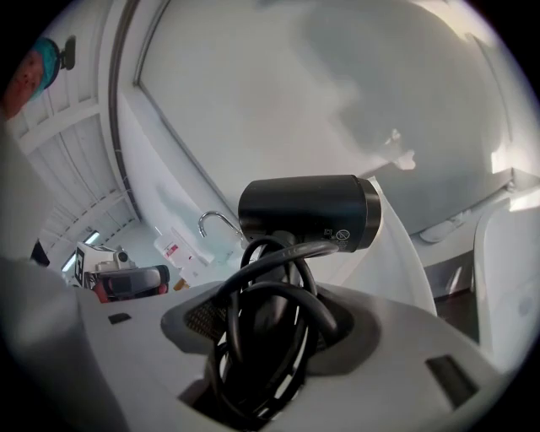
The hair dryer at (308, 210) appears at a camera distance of 10.2 centimetres.
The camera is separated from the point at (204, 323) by 6.2 centimetres.
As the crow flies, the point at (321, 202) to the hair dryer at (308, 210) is 1.3 centimetres.
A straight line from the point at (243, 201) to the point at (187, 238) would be 134.9 centimetres long.
